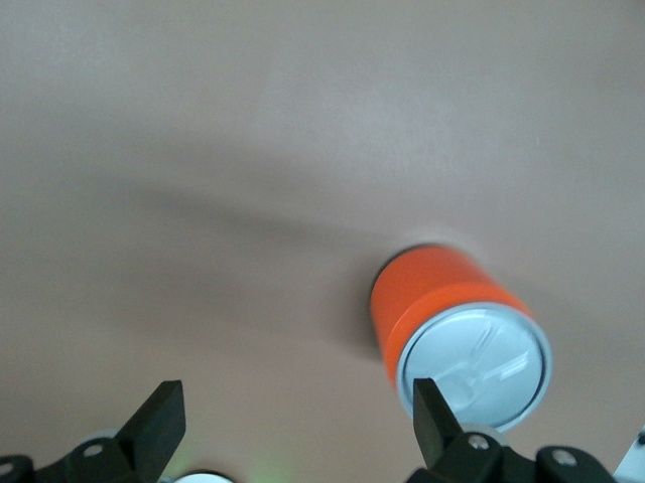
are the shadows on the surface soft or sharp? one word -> Soft
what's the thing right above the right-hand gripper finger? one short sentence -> It's an orange can with a pale, round lid.
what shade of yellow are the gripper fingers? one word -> Black
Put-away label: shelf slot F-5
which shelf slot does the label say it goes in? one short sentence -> It goes in shelf slot F-5.
Tell me how far the end effector's fingertips are from the orange can seen at column 444, row 302. Give it in metres. -> 0.29 m.
